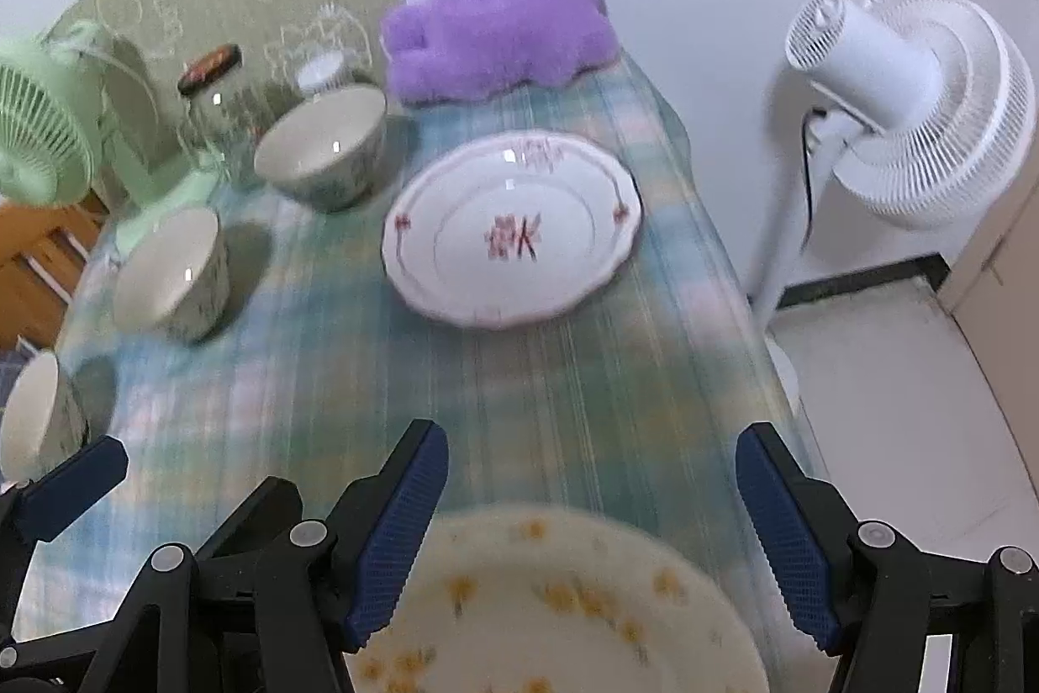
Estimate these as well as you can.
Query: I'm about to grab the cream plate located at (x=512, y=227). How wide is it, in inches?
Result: 6.8 inches
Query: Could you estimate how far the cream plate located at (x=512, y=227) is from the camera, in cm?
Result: 36.6 centimetres
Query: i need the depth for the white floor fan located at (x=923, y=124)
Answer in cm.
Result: 43.5 centimetres
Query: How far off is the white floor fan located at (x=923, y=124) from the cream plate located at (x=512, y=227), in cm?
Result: 42.6 centimetres
